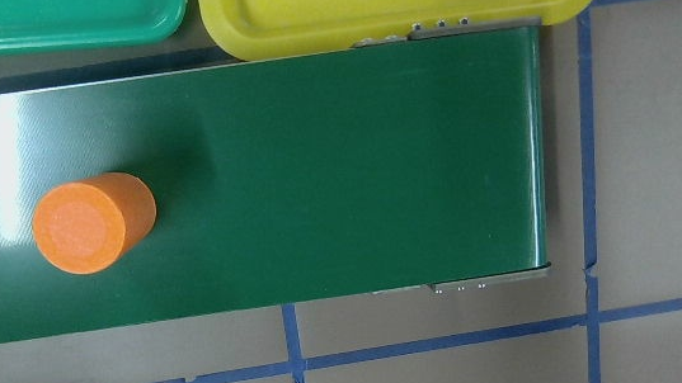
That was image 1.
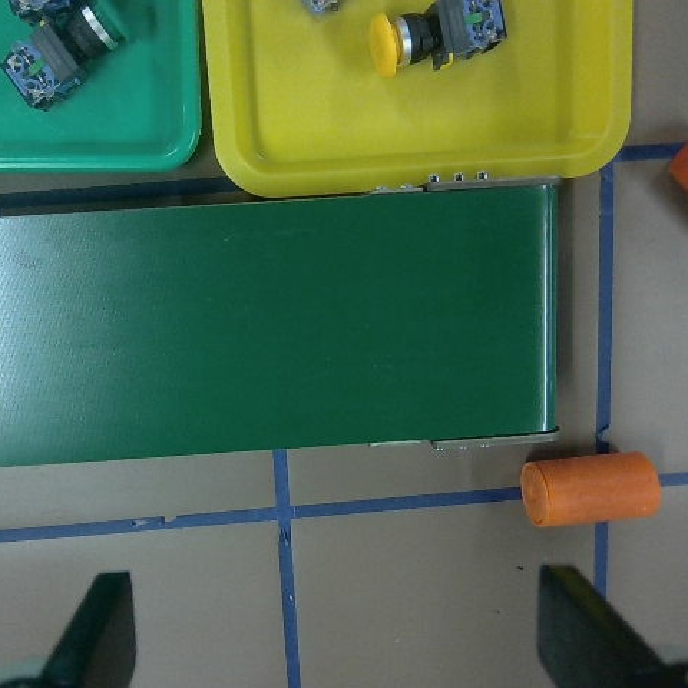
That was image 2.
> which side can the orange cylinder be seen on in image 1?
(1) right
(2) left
2
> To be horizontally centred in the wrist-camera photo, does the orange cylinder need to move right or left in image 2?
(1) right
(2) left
2
